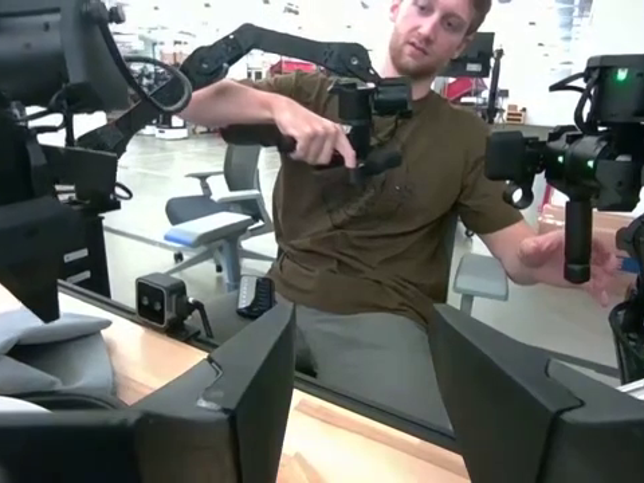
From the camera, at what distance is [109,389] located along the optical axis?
0.349 metres

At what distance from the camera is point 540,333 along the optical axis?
6.164 ft

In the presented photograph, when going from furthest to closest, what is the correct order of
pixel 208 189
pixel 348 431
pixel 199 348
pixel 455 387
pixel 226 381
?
pixel 208 189, pixel 199 348, pixel 348 431, pixel 455 387, pixel 226 381

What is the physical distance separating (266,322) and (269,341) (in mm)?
11

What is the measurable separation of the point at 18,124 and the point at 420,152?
0.545m

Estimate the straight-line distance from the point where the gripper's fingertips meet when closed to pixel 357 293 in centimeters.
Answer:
67.1

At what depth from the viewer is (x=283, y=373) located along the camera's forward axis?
0.087 metres

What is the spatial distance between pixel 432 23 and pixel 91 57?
527mm

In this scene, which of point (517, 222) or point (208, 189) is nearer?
point (517, 222)

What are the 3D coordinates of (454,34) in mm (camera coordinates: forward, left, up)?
(664, -203, 318)

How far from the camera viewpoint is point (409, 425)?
340 mm

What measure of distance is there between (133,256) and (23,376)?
2215 millimetres

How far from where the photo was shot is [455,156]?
0.700m

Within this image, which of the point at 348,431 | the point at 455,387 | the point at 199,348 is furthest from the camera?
the point at 199,348

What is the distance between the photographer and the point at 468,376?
0.274 feet

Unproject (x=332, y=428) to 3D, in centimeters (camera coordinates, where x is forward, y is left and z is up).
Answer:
(33.6, -0.8, -14.6)

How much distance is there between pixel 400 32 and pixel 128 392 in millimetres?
618

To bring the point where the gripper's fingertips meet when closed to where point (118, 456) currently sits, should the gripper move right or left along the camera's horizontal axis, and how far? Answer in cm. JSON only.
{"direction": "left", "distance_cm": 2.7}

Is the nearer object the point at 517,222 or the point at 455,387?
the point at 455,387

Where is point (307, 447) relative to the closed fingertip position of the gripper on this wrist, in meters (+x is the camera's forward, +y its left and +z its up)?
(0.207, 0.021, -0.131)

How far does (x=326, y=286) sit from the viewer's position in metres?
0.787

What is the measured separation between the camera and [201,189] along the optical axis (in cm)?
254.8

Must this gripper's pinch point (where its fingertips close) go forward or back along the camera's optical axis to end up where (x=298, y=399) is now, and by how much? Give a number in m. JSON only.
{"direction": "forward", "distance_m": 0.256}

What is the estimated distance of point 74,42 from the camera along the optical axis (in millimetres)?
267

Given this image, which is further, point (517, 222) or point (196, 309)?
point (517, 222)

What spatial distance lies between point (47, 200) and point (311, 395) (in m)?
0.250

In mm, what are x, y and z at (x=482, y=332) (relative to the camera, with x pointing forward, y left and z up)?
(86, -32, -18)
